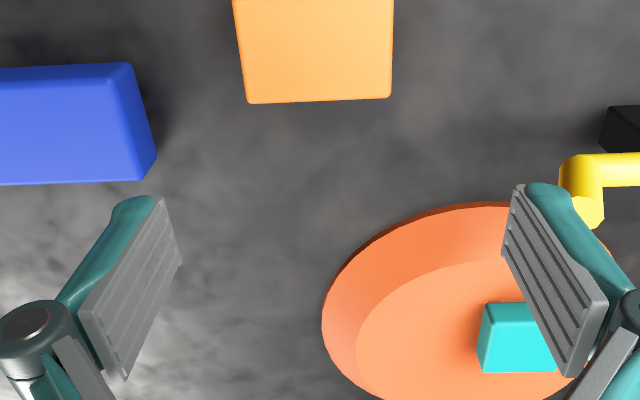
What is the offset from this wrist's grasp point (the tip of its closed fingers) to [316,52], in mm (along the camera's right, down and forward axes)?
(-7, -73, 74)

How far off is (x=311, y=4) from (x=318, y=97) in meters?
0.042

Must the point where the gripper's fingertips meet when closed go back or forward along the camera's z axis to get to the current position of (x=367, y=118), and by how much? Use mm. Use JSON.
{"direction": "forward", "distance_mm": 130}

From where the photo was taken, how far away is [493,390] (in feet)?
1.176

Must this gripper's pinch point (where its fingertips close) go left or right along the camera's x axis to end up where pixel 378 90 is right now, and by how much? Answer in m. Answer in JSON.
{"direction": "right", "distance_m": 0.023}

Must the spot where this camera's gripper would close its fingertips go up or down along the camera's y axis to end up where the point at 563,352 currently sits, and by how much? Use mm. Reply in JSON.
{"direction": "down", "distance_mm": 27}

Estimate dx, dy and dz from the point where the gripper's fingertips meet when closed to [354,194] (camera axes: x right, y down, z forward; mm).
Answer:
(17, -10, 159)

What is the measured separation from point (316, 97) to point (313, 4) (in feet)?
0.137

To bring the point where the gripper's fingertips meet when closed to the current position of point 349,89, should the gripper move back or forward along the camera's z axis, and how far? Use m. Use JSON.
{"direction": "forward", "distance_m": 0.084}

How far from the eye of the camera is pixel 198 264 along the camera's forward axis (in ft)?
1.088

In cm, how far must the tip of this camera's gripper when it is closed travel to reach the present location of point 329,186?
15.7

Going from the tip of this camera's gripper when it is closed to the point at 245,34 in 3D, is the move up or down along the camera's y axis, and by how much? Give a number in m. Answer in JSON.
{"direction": "up", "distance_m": 0.080}

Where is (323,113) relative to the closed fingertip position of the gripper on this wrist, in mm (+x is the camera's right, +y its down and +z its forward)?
(-3, -56, 129)

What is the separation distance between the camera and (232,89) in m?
0.259

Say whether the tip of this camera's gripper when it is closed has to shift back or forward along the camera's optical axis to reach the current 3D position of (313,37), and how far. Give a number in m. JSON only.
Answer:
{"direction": "forward", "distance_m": 0.071}

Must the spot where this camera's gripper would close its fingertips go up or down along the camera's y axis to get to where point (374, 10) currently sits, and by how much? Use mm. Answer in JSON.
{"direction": "up", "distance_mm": 88}

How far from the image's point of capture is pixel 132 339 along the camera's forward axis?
0.112 meters

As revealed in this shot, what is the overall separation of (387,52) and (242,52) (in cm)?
6.6

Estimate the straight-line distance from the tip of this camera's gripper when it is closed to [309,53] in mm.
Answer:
105

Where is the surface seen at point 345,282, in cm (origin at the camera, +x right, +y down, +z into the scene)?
(1.8, 5.7, 32.4)
